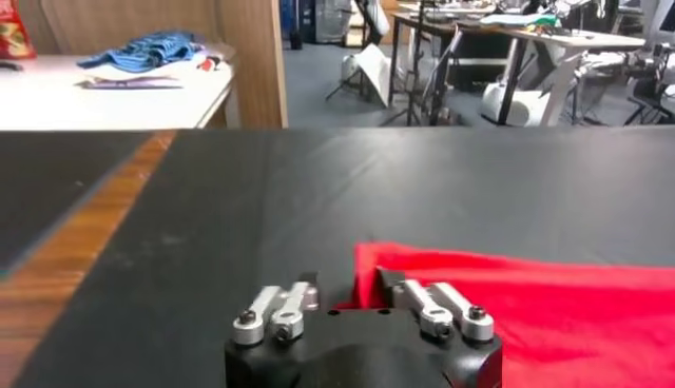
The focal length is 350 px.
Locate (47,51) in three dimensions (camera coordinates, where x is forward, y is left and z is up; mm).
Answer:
(1069, 902, 448)

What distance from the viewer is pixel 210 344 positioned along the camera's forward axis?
220 millimetres

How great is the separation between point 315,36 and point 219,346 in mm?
6444

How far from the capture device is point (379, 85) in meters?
3.03

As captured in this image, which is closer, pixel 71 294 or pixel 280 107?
pixel 71 294

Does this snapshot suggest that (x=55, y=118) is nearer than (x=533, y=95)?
Yes

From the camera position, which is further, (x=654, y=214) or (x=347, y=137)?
(x=347, y=137)

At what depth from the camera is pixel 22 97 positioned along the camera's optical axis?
25.53 inches

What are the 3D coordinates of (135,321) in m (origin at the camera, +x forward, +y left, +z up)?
(0.232, 0.137, -0.085)

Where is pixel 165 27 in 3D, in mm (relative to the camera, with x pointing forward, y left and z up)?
(1138, 573, 553)

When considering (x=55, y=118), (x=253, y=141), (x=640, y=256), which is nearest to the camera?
(x=640, y=256)

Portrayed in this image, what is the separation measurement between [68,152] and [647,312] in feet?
2.00

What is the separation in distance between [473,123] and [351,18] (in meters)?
3.48

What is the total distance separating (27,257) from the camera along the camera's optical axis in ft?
0.92

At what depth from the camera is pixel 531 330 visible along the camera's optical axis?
8.52 inches

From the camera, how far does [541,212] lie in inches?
13.84

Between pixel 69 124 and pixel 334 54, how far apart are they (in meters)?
5.00

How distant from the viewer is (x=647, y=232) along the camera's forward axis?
12.90 inches

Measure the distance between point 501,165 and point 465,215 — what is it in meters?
0.13

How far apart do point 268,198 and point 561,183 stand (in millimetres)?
336

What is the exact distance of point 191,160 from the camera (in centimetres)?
43.2

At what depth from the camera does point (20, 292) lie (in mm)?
251

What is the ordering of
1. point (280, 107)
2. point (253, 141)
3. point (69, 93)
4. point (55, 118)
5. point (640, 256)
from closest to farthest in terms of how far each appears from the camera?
1. point (640, 256)
2. point (253, 141)
3. point (55, 118)
4. point (69, 93)
5. point (280, 107)
